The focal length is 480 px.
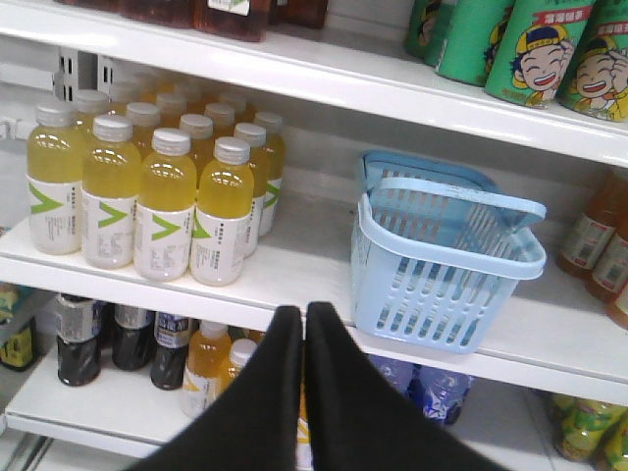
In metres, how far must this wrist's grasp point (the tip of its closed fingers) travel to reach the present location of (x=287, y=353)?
0.031

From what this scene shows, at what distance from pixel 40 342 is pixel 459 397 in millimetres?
913

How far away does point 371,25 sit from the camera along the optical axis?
759mm

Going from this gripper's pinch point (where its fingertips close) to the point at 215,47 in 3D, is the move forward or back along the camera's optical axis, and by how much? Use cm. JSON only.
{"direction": "forward", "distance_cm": 33.1}

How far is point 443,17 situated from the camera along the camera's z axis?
23.45 inches

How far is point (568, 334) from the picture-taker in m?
0.675

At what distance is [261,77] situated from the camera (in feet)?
1.506

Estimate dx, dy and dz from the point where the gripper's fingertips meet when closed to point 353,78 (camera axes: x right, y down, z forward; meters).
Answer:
(0.048, -0.162, 0.337)

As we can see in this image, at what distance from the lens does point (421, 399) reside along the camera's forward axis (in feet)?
2.513

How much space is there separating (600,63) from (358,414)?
530 mm

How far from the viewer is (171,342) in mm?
774

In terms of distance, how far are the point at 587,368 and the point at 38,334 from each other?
107.6 cm

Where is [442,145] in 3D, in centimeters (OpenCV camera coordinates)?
(24.5, -12.7, 85.1)

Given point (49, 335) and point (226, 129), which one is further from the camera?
point (49, 335)

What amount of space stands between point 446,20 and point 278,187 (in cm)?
31.1

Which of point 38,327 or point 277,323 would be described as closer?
point 277,323

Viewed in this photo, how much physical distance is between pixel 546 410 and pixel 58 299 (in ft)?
2.968

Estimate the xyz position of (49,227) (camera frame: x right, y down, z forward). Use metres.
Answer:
(-0.301, 0.011, 0.581)

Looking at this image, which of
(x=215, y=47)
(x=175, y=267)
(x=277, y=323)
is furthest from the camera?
(x=175, y=267)

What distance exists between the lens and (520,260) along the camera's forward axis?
54.9 centimetres

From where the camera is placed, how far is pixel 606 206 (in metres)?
0.765

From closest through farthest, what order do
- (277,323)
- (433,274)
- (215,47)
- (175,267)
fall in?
(277,323) → (215,47) → (433,274) → (175,267)

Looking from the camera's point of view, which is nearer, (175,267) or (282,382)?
(282,382)

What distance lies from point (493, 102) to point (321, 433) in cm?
44.7

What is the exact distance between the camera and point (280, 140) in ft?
2.239

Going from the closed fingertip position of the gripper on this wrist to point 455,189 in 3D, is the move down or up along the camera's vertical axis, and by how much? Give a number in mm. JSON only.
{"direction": "up", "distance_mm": 58}

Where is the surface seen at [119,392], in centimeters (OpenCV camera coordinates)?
(-30.1, 28.6, 80.2)
